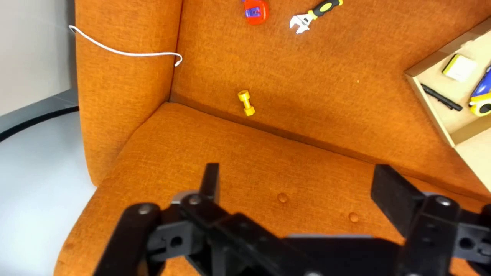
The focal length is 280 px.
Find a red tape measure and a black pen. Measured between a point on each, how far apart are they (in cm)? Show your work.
Red tape measure: pixel (256, 12), depth: about 69.7 cm
Black pen: pixel (441, 97), depth: about 74.2 cm
Offset across the image: about 53.0 cm
Depth offset = 74.2 - 69.7 = 4.5 cm
Straight-line distance = sqrt(offset across the image^2 + depth offset^2) = sqrt(53.0^2 + 4.5^2) = 53.2 cm
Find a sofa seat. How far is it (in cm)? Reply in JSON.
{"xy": [345, 114], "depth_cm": 81.7}
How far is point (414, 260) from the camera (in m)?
0.075
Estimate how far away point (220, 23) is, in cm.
74.3
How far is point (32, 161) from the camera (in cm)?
95.2
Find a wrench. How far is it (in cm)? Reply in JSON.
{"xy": [312, 15], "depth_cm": 70.6}
